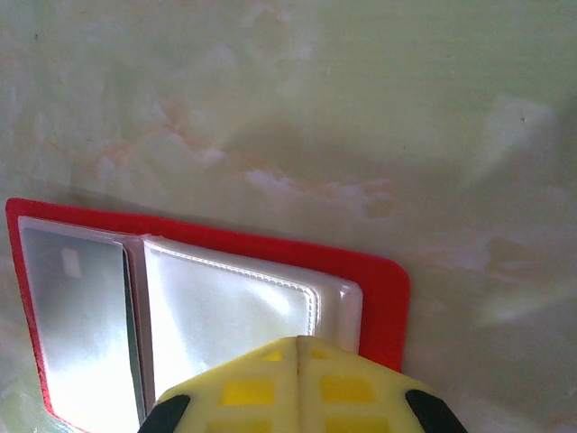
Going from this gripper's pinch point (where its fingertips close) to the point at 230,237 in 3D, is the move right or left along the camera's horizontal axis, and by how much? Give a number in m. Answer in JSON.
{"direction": "left", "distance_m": 0.020}

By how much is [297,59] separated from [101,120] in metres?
0.077

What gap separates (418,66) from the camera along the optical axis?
0.075 m

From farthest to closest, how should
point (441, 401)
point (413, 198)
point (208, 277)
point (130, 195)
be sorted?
point (130, 195) → point (208, 277) → point (413, 198) → point (441, 401)

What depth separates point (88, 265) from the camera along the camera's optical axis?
12.6 centimetres

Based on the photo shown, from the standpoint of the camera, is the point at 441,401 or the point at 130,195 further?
the point at 130,195

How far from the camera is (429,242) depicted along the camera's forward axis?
81 millimetres

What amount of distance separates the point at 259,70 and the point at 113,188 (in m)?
0.072

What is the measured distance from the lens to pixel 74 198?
139 mm

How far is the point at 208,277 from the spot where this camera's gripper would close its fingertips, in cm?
3.3

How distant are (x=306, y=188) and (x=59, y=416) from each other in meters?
0.163

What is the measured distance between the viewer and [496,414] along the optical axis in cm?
8.3

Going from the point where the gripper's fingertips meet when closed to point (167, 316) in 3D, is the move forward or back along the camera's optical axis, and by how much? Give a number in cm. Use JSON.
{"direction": "forward", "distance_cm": 2.1}

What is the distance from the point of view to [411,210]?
8.2 centimetres

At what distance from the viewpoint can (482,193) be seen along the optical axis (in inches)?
2.93

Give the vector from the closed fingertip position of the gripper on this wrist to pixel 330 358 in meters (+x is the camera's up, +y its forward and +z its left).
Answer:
(0.006, -0.016, -0.007)

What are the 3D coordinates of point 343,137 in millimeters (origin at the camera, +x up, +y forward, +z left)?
(19, 85, -13)

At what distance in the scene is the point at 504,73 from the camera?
0.068 meters

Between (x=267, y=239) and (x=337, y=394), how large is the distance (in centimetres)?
4.5

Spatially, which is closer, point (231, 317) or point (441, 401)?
point (441, 401)

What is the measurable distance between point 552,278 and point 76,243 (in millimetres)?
143

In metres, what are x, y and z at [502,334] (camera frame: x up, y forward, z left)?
(-0.026, 0.078, -0.048)

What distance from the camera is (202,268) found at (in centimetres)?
10.2

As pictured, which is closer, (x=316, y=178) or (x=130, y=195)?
(x=316, y=178)

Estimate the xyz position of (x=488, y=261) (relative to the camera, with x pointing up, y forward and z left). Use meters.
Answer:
(-0.010, 0.077, -0.043)

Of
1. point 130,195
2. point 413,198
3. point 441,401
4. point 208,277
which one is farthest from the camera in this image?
point 130,195
